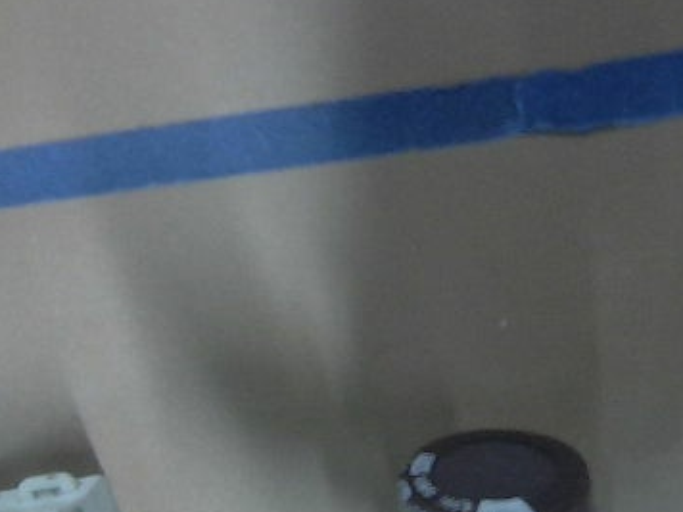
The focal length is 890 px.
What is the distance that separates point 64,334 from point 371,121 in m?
0.068

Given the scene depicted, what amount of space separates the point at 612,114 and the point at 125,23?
0.257 ft

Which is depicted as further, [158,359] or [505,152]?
[158,359]

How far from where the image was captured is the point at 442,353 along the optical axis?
15.5 cm

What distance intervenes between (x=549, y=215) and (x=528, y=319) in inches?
0.73

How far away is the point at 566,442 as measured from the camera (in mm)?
155

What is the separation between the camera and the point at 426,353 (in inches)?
6.10

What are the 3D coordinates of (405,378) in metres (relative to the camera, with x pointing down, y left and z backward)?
(0.022, -0.011, -0.157)

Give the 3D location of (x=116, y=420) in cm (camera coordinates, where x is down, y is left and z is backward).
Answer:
(3.1, 4.2, -16.9)

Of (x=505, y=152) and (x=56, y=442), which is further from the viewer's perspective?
(x=56, y=442)

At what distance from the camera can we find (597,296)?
0.482ft

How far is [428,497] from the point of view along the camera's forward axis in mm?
135

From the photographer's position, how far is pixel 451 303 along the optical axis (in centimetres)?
15.2

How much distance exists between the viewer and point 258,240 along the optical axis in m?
0.154

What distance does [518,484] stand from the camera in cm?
13.6

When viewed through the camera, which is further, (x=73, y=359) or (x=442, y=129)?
(x=73, y=359)

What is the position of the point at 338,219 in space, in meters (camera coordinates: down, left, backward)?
(-0.006, 0.000, -0.151)

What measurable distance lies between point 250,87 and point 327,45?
14mm

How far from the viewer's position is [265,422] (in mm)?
164

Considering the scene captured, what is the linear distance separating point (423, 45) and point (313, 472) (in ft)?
0.261

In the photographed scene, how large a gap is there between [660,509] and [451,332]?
2.03 inches
